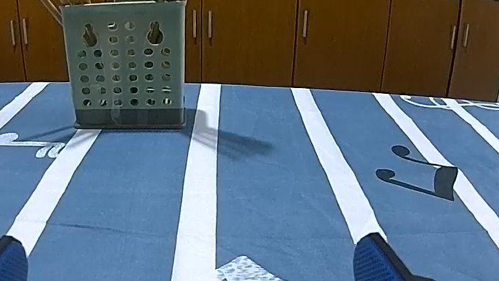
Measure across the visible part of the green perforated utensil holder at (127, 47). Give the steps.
Actual size: about 12.8 cm
Edge pixels: (67, 60), (184, 60)
Apparent size = 184 - 67 = 117 px
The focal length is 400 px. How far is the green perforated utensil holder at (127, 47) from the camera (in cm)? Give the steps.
Distance from the camera = focal length * actual size / apparent size = 400 * 12.8 / 117 = 43.8 cm
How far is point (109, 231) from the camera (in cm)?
28.7
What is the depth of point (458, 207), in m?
0.300
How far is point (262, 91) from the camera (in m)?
0.560
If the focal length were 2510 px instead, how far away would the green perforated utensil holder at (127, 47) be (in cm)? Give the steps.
Distance from the camera = focal length * actual size / apparent size = 2510 * 12.8 / 117 = 274.6 cm
